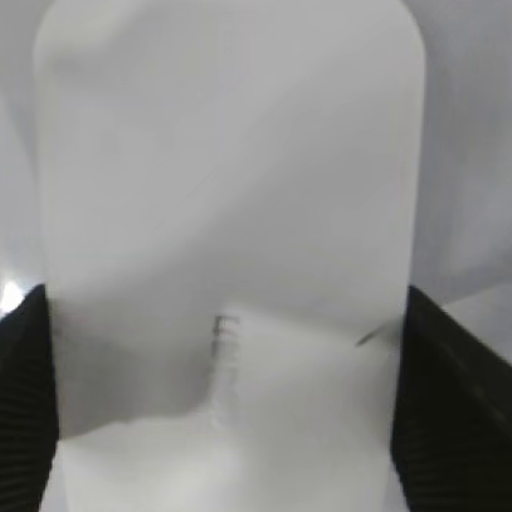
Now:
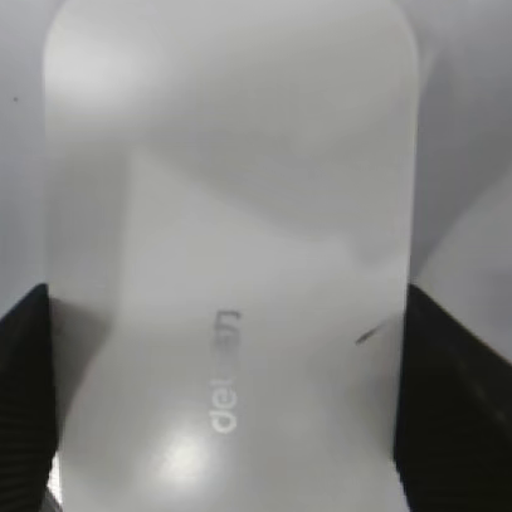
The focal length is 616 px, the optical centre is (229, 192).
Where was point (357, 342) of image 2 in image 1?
moved
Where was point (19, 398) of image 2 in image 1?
on the gripper
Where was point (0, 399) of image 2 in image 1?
on the gripper
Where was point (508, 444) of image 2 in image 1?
on the gripper
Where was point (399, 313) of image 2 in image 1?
on the gripper
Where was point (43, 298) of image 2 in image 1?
on the gripper
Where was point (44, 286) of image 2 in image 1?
on the gripper
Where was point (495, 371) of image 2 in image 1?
on the gripper
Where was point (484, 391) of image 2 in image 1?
on the gripper
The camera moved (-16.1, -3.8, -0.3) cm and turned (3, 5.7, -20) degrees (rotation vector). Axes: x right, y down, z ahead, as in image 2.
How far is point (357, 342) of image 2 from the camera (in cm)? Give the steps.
Same point in image 1: it moved, so can't triangulate
Depth by eye ≈ 10.4 cm
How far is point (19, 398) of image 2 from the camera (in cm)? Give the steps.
Same point in image 1: it moves with the camera, so can't triangulate
Depth by eye ≈ 8.9 cm
